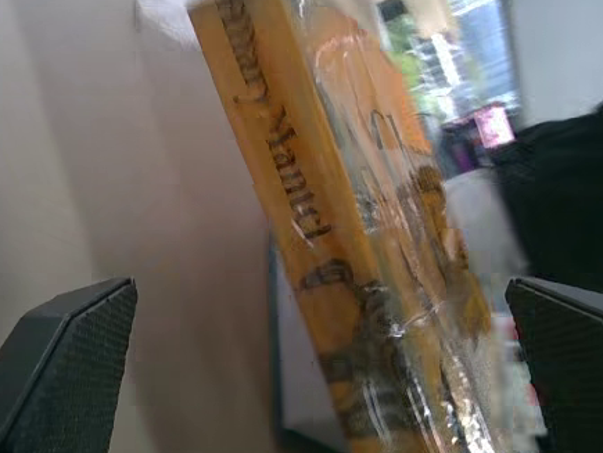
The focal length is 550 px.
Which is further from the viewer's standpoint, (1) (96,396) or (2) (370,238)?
(2) (370,238)

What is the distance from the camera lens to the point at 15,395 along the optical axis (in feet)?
0.195

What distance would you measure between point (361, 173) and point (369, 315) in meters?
0.034

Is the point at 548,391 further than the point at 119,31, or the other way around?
the point at 119,31

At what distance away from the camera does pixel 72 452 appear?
6.8 cm

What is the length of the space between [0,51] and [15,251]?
0.047 meters

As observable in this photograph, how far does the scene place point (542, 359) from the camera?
94mm

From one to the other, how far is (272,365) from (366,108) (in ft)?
0.260

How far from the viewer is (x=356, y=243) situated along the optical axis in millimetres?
117

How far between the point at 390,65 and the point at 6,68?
151 mm

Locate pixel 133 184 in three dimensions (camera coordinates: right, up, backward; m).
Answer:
(-0.043, 0.011, -0.138)

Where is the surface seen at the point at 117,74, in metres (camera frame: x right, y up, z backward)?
(-0.051, 0.042, -0.149)

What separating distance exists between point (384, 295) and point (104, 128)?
80mm

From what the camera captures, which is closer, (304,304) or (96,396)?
(96,396)

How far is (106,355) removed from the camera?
0.084 m

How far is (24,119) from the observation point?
0.116 meters

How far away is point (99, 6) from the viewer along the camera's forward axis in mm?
152

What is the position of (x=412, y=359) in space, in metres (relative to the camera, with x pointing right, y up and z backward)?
(0.023, -0.028, -0.116)

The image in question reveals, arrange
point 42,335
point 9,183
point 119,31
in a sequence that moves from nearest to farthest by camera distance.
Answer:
1. point 42,335
2. point 9,183
3. point 119,31

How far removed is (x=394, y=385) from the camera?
0.112 m

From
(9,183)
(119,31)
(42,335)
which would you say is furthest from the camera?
(119,31)

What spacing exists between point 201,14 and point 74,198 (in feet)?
0.165

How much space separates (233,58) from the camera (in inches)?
4.76
